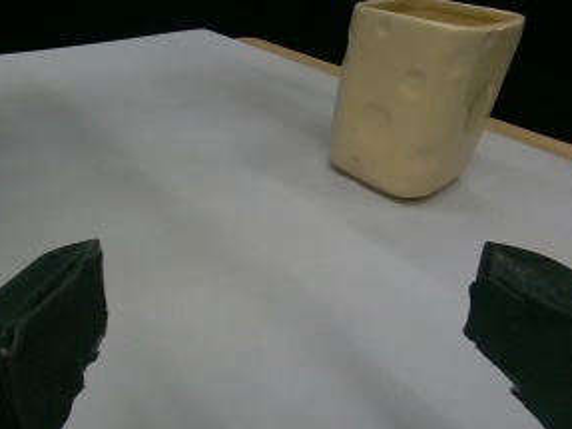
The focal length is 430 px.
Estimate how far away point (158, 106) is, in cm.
40.9
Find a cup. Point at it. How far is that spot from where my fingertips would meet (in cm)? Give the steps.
Where the fingertips would meet: at (276, 264), depth ~ 11.2 cm
Cup: at (421, 94), depth ~ 24.9 cm
Forward = object depth - fingertip depth = 24.9 - 11.2 = 13.7 cm
Right of the fingertips ~ 9.4 cm
Down from the fingertips ~ -9.0 cm
Distance = sqrt(forward**2 + right**2 + down**2) = sqrt(13.7**2 + 9.4**2 + (-9.0)**2) = 18.9 cm
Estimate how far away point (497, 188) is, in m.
0.319
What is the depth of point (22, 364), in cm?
6.4
